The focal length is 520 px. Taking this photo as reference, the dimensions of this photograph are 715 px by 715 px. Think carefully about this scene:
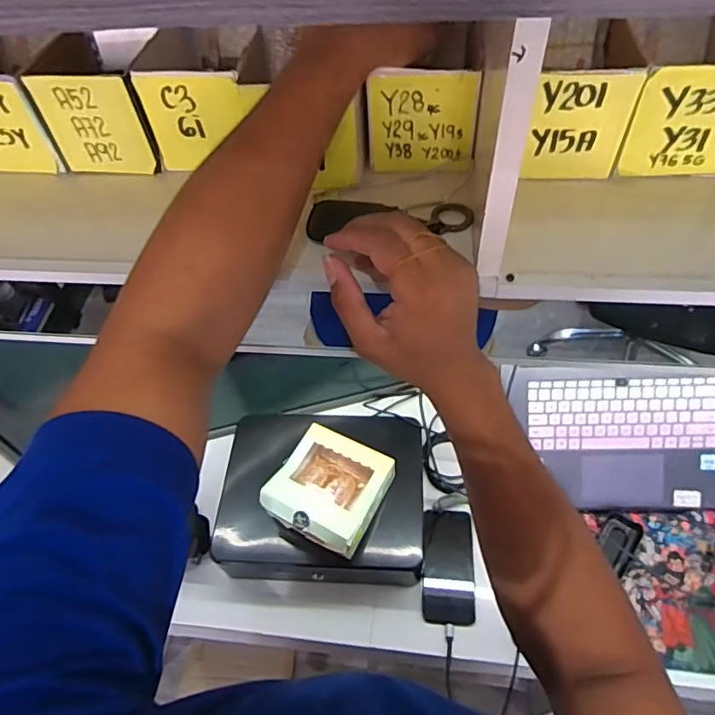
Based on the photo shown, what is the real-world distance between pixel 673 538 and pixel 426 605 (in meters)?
0.378

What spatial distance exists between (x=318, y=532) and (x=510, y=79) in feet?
1.791

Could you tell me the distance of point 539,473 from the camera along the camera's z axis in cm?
38.1

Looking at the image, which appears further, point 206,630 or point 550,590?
point 206,630

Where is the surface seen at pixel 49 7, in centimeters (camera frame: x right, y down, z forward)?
(-11.8, -13.4, 20.0)

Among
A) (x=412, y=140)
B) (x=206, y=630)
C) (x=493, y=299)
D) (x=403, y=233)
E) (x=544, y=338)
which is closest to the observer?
(x=403, y=233)

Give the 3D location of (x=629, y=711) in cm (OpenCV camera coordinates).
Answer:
(17.1, 22.3, 33.0)

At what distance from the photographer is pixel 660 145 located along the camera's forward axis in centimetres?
43.2

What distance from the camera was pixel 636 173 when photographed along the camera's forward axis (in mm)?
453

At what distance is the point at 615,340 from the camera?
1743 mm

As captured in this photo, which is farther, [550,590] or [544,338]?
[544,338]

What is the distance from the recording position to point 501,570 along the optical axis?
15.10 inches

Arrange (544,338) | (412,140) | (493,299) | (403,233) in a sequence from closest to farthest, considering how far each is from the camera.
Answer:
1. (403,233)
2. (493,299)
3. (412,140)
4. (544,338)

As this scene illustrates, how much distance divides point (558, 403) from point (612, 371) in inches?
3.59

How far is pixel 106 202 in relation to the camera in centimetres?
54.2

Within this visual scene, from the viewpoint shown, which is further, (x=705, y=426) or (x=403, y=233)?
(x=705, y=426)

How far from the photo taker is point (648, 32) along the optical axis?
18.56 inches

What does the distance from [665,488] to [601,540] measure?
0.133m

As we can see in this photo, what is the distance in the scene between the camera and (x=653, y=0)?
17.8 centimetres

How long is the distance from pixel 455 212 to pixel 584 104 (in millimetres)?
126

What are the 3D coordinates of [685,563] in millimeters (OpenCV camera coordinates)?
(465, 292, 742)

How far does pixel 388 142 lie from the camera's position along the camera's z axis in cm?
46.0

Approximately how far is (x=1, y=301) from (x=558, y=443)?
1.834 metres
